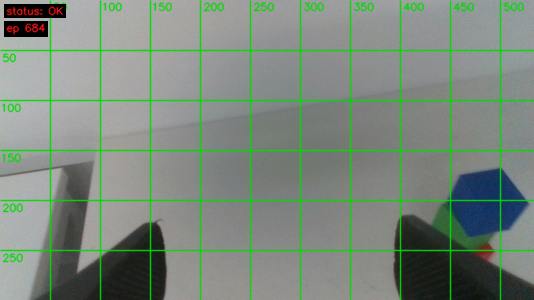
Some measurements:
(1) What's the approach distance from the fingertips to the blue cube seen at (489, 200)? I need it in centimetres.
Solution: 24.9 cm.
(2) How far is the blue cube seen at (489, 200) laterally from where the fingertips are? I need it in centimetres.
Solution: Right by 22.7 cm.
